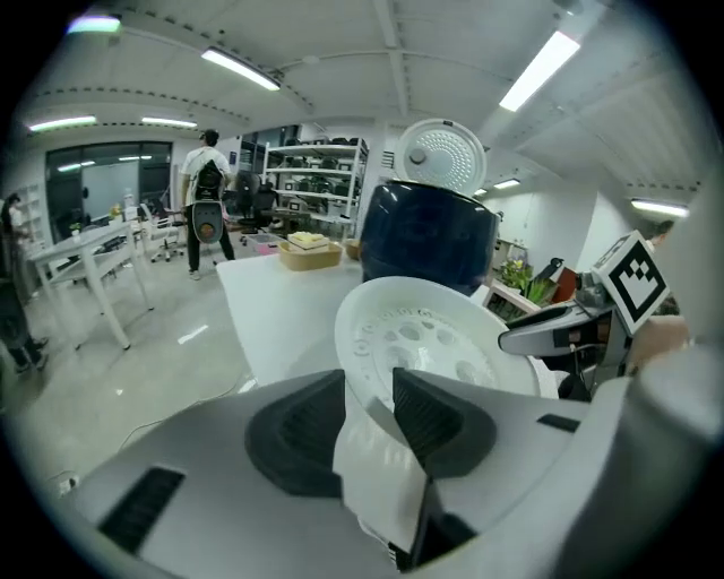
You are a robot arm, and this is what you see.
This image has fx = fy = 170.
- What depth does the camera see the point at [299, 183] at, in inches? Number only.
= 111.2
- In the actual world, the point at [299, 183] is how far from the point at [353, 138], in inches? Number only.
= 50.7
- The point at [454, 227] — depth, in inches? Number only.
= 9.0
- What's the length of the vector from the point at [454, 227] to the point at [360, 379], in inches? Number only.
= 9.3
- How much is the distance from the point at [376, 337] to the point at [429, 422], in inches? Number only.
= 3.2
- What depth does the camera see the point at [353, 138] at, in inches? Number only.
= 89.8
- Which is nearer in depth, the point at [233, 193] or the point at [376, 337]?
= point at [376, 337]
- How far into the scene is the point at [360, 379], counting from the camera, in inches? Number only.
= 4.0
